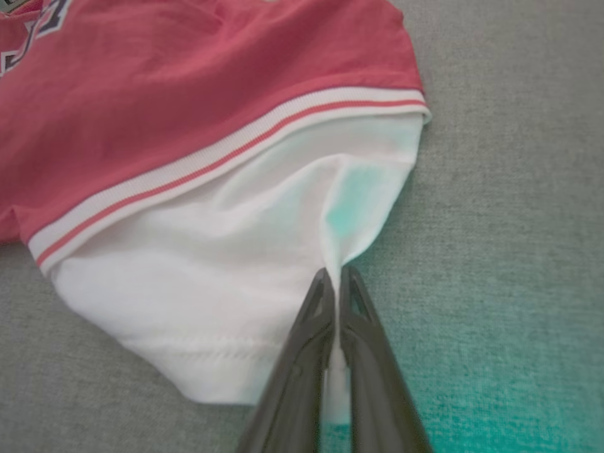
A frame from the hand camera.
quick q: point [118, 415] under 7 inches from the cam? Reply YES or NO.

YES

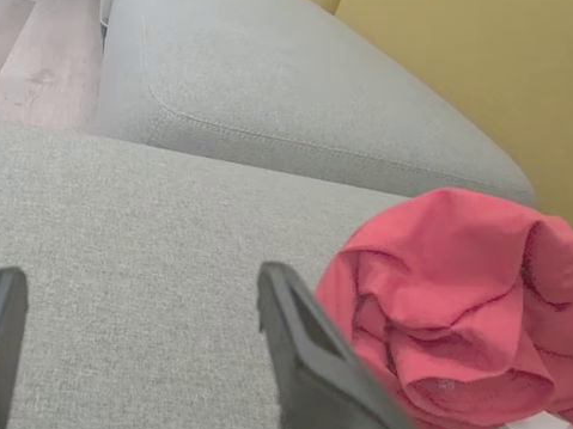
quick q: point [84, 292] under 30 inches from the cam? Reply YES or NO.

YES

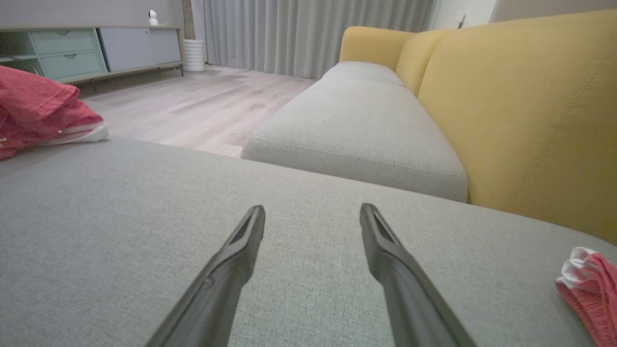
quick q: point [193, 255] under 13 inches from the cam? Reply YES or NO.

YES

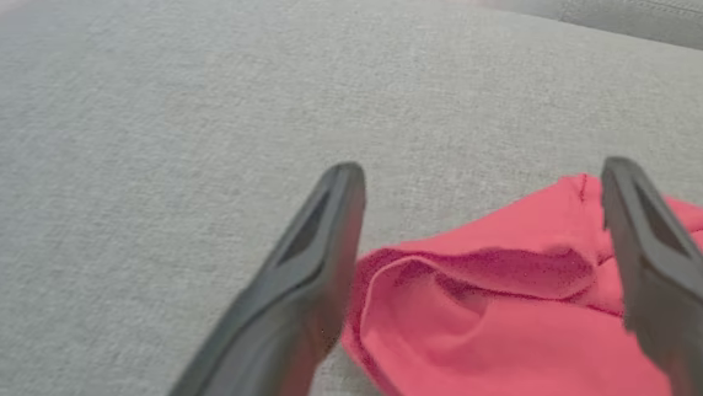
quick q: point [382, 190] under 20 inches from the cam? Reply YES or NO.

YES

